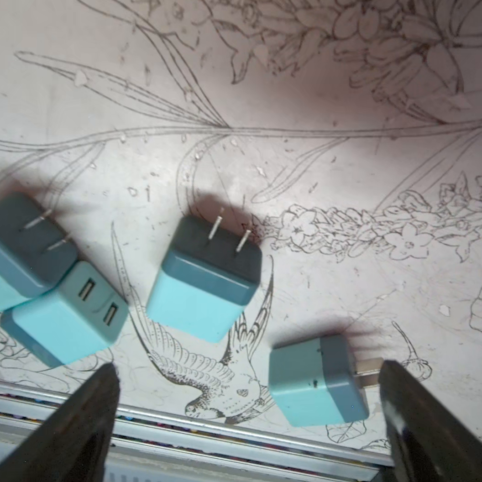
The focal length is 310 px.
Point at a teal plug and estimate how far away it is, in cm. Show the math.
Position in the image: (206, 285)
Edge pixels: (186, 331), (228, 231)
Size in the image = √((228 − 186)² + (331 − 231)²) = 108 px
True size ≈ 4.7 cm
Distance = focal length × true size / size in the image = 310 × 4.7 / 108 = 13.5 cm
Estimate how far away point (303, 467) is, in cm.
25.6
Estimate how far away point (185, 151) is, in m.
0.129
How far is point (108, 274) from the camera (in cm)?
16.6
